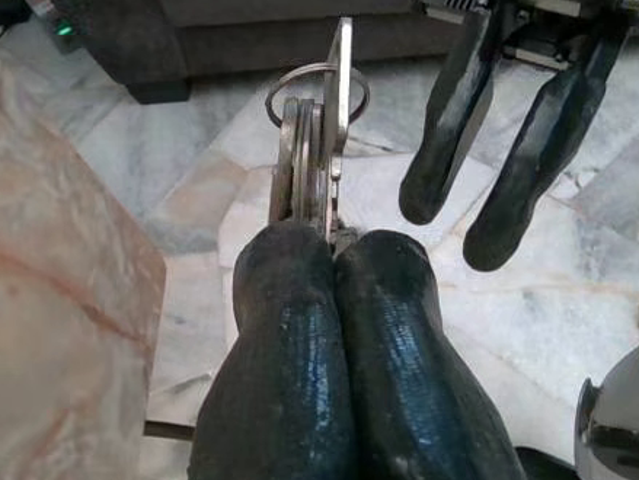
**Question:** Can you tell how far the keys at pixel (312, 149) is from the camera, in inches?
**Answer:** Approx. 4.7 inches

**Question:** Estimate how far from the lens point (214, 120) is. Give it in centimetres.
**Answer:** Approx. 123.5 centimetres

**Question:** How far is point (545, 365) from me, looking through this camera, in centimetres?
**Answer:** Approx. 91.2 centimetres

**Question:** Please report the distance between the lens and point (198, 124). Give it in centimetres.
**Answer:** Approx. 123.3 centimetres

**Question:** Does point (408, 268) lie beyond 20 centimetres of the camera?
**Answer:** Nope

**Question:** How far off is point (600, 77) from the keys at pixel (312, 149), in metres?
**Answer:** Approx. 0.110 metres

